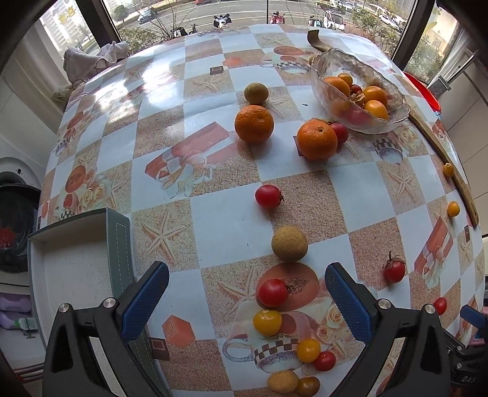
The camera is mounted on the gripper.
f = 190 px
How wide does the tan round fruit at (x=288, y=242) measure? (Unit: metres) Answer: 0.025 meters
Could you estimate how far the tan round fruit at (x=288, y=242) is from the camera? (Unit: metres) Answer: 0.130 meters
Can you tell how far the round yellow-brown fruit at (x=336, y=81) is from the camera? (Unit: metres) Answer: 0.161 meters
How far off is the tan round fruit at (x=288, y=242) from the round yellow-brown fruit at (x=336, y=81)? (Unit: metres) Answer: 0.186 meters
